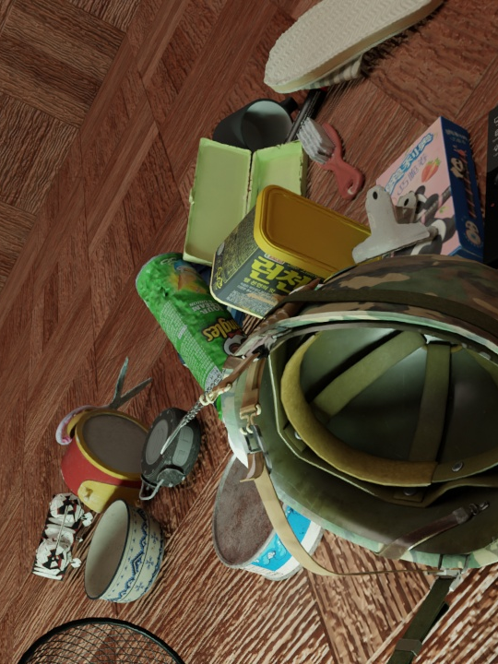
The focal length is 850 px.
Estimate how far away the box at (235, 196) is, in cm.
97.1
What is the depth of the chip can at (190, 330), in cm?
88.5
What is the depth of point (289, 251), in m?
0.739
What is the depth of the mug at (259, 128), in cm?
109.0
